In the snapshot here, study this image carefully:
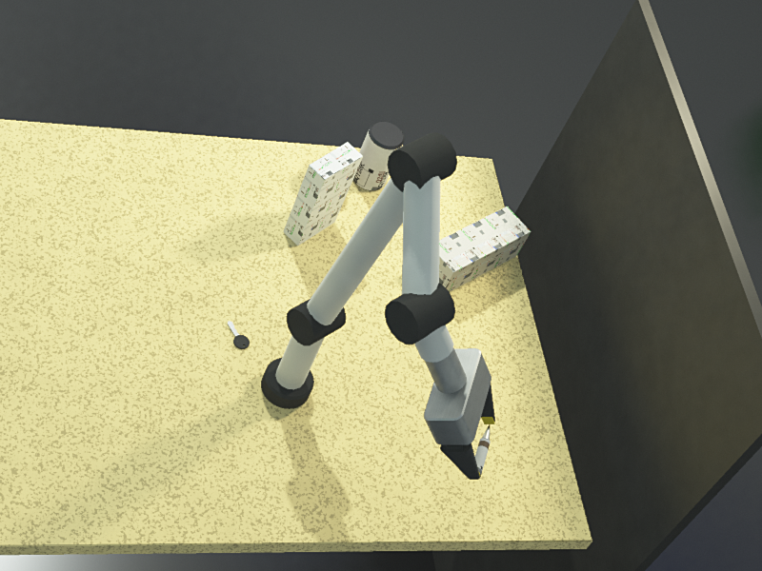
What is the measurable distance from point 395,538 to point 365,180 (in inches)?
27.72

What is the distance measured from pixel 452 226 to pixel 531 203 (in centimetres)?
29.2

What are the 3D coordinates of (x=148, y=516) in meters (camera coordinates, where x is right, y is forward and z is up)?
(-0.342, 2.213, -0.339)

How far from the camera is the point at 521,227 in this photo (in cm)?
269.0

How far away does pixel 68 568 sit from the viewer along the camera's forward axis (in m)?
3.117

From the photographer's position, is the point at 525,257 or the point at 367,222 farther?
the point at 525,257

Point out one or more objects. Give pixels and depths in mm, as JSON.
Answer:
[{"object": "box", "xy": [322, 193], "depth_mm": 2513}]

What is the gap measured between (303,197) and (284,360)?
0.325 m

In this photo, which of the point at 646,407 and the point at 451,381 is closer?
the point at 451,381

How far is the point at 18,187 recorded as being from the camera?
2.508 m

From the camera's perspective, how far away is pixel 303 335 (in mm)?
2254

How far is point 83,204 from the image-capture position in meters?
2.526

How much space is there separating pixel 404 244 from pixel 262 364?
588 millimetres

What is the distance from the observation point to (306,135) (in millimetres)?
4064

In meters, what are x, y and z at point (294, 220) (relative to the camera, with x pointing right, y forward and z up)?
(-0.148, 2.579, 0.112)

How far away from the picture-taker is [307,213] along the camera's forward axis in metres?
2.547

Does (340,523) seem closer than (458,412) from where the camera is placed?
No

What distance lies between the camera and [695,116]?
15.077 ft
